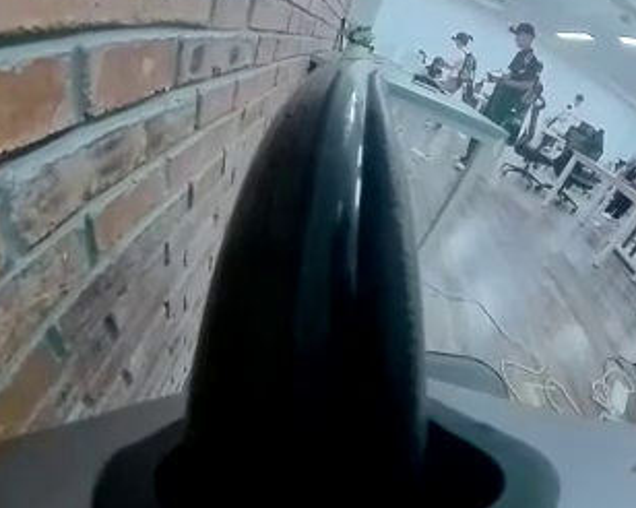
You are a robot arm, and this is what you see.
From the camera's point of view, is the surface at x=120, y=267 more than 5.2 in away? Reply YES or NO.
YES.
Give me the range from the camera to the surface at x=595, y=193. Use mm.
Roughly 3536 mm.
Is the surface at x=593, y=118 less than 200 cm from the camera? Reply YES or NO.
NO.
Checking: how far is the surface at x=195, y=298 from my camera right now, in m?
It's about 0.587 m away.
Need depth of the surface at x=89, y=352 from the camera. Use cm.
The camera is 25.3 cm from the surface at x=89, y=352.
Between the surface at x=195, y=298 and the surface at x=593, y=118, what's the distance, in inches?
Approximately 236.7 in.
